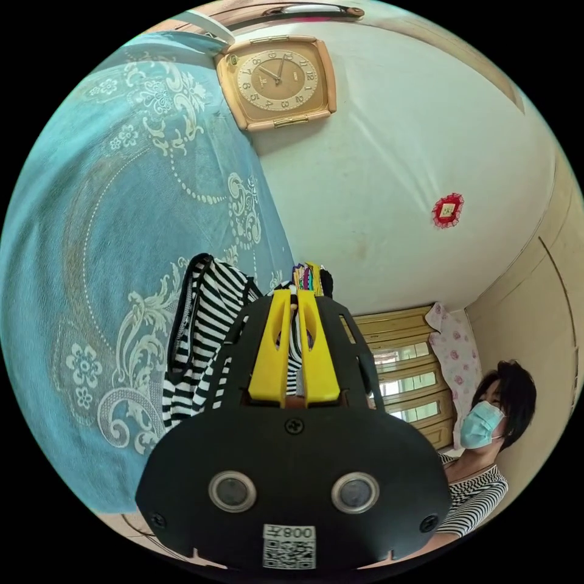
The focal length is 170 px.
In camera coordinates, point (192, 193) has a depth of 11.3 inches.
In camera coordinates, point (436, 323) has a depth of 78.0 inches.
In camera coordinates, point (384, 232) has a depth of 44.3 inches.
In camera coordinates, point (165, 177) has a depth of 8.3 inches.
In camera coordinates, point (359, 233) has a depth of 45.4 inches.
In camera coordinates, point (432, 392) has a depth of 64.8 inches.
